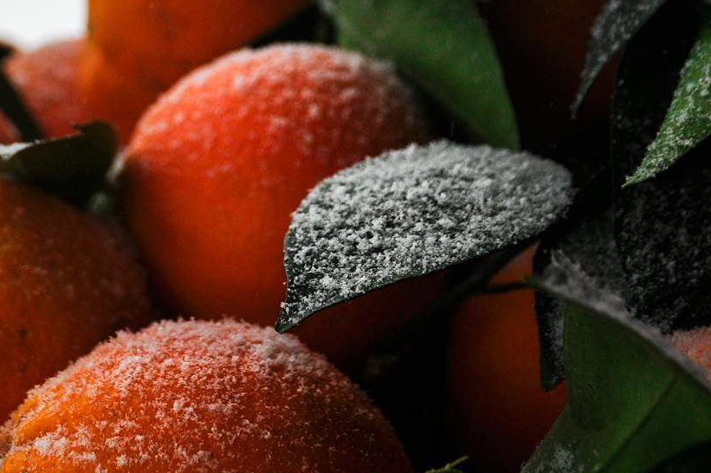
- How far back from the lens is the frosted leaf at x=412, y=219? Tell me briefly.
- The depth at the frosted leaf at x=412, y=219 is 27.7 centimetres.
